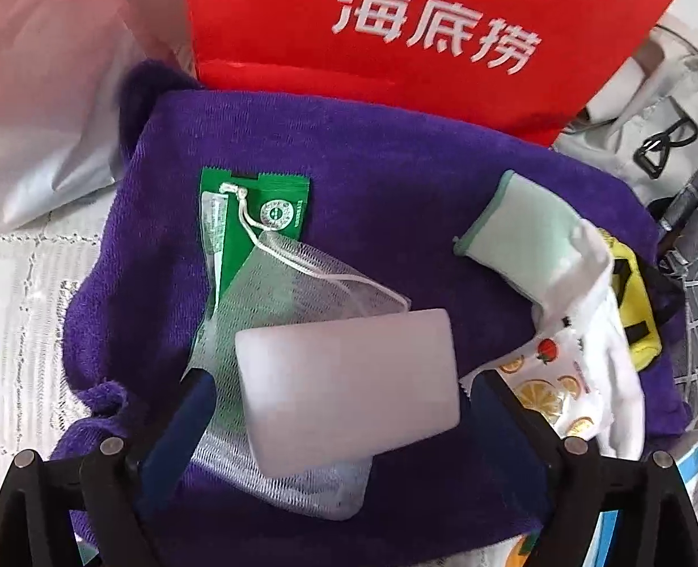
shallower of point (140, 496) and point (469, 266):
point (140, 496)
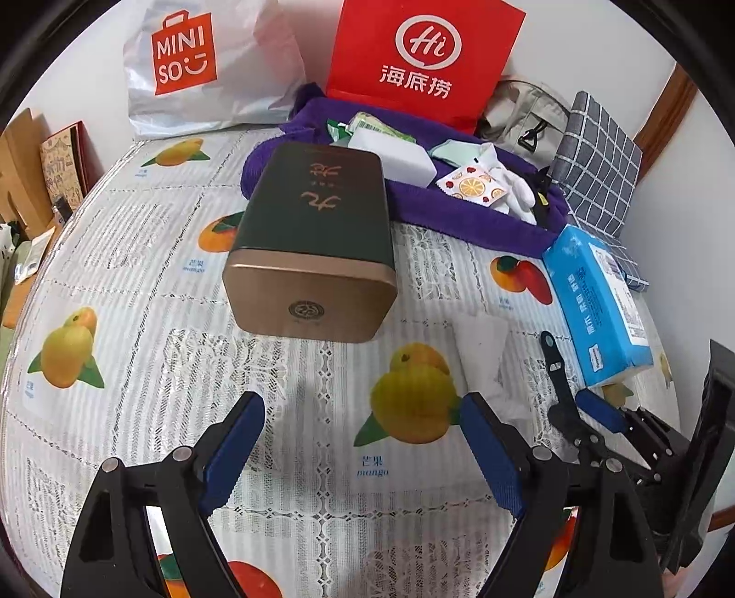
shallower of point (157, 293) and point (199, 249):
point (157, 293)
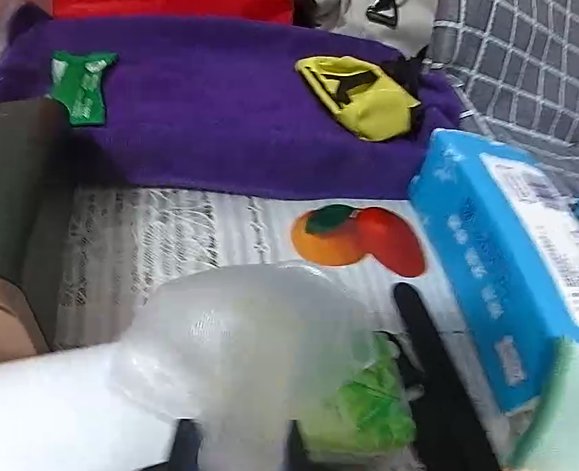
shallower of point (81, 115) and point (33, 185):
point (33, 185)
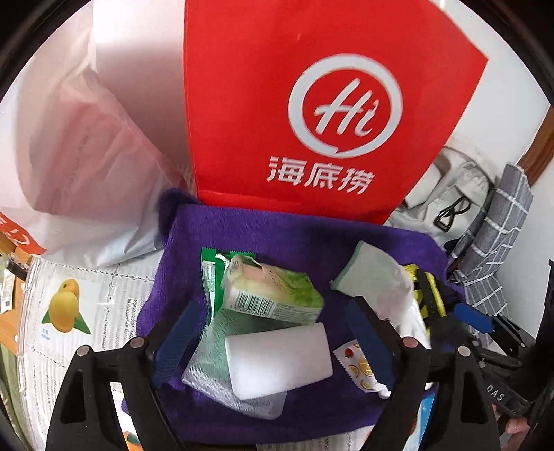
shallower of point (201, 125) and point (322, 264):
point (201, 125)
